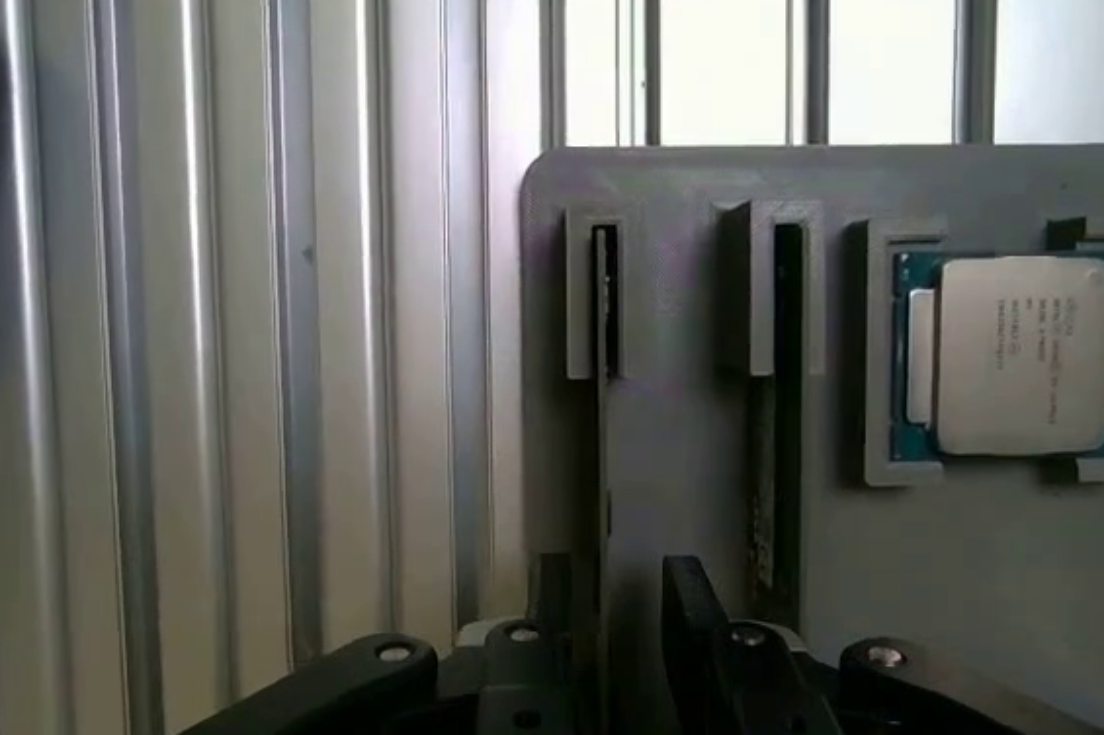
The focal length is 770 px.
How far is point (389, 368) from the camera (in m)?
0.183
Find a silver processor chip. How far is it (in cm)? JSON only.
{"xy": [1022, 335], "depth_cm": 16.1}
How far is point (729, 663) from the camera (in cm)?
10.0
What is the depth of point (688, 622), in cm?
11.8
